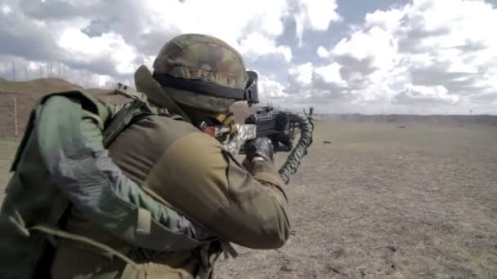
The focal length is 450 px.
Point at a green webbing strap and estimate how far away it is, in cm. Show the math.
Position in the image: (63, 234)
Opposite edges: (9, 218), (135, 263)
Apparent size = sqrt((135 - 9)^2 + (263 - 218)^2) = 134 px
Actual size ≈ 28.3 cm
Depth = focal length * actual size / apparent size = 450 * 28.3 / 134 = 95.0 cm
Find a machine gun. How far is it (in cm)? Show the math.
Position in the image: (277, 135)
Opposite edges: (238, 129), (311, 142)
Apparent size = sqrt((311 - 238)^2 + (142 - 129)^2) = 74 px
Actual size ≈ 30.3 cm
Depth = focal length * actual size / apparent size = 450 * 30.3 / 74 = 184.3 cm
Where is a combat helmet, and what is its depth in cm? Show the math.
Position in the image: (203, 73)
Opposite edges: (156, 57), (257, 91)
Apparent size = sqrt((257 - 156)^2 + (91 - 57)^2) = 107 px
Actual size ≈ 28.1 cm
Depth = focal length * actual size / apparent size = 450 * 28.1 / 107 = 118.2 cm
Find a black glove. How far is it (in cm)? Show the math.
Position in the image: (260, 149)
Opposite edges: (245, 146), (274, 152)
Apparent size = sqrt((274 - 245)^2 + (152 - 146)^2) = 30 px
Actual size ≈ 9.1 cm
Depth = focal length * actual size / apparent size = 450 * 9.1 / 30 = 136.5 cm
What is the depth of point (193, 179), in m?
0.972
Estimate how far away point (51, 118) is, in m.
0.897
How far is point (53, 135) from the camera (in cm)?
88.8
